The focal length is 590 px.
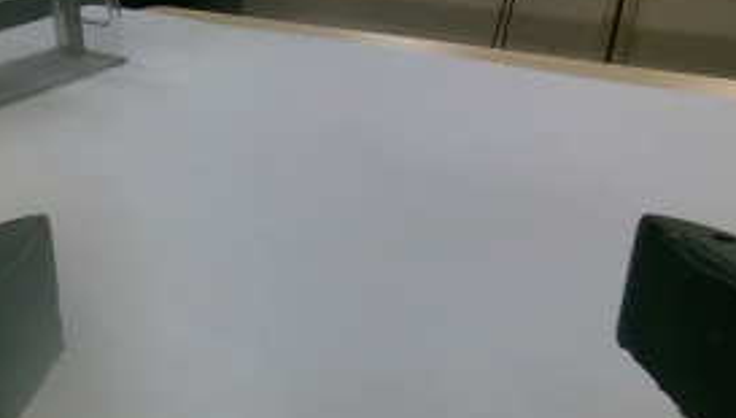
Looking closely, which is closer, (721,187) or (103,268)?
(103,268)

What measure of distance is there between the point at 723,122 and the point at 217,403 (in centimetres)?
33.1

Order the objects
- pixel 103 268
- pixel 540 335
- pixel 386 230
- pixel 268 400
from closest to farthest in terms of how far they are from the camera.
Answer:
pixel 268 400
pixel 540 335
pixel 103 268
pixel 386 230

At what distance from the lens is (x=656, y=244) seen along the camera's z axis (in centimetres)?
9.3

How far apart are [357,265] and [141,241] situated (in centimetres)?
9.9

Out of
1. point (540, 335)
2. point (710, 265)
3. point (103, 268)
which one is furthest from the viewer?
point (103, 268)

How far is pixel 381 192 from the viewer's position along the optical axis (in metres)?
0.29

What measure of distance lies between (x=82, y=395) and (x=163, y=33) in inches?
17.70

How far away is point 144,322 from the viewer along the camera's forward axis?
0.21m

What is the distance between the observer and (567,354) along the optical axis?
20.7cm

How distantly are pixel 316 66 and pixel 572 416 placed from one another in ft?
1.13

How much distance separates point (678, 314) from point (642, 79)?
44.6 cm

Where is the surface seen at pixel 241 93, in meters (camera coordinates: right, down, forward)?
(-0.092, -0.084, 0.413)

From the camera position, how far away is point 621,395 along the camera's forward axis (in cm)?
19.3

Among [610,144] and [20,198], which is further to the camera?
[610,144]

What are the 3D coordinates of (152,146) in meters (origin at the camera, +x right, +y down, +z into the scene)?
(-0.130, -0.037, 0.338)

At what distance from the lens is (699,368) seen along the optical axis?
3.37 inches

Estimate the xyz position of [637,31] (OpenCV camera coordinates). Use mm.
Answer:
(615, -414, 1447)

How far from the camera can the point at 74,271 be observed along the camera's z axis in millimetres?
235

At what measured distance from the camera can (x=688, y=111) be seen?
38.1 centimetres

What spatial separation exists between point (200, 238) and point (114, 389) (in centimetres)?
8.8

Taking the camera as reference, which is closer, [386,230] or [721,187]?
[386,230]

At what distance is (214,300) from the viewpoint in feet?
0.73
